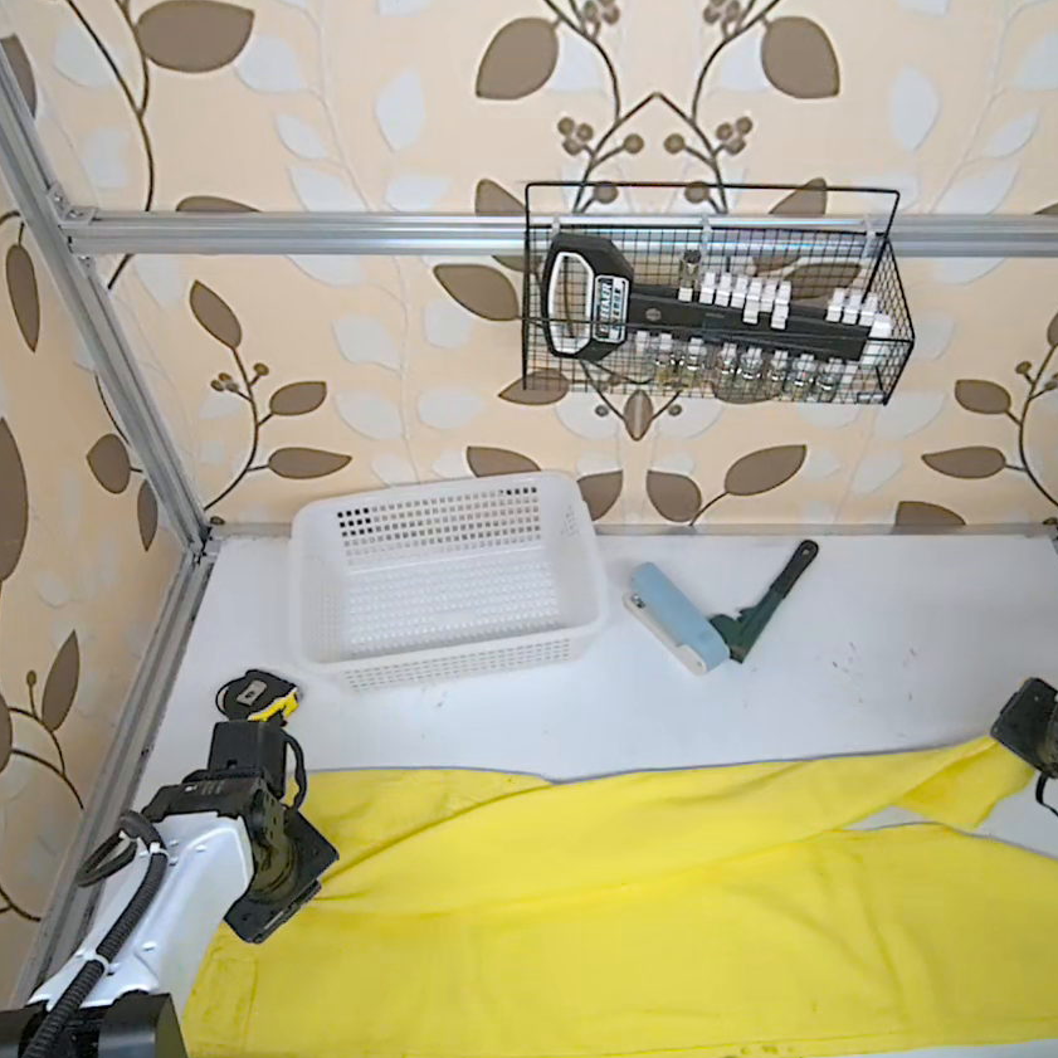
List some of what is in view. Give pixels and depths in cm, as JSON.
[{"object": "white plastic basket", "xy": [409, 580], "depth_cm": 118.0}, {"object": "black socket set rail", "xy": [593, 302], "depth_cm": 86.5}, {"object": "green pipe wrench", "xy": [742, 629], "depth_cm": 111.2}]
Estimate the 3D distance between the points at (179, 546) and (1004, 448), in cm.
108.8
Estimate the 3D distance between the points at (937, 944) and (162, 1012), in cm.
71.3
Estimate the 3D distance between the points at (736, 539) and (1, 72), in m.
0.912
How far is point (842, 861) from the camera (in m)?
0.931
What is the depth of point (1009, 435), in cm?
114.5
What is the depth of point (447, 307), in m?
1.021
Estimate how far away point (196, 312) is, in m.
1.025
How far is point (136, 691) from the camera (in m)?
1.132
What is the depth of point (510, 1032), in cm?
82.8
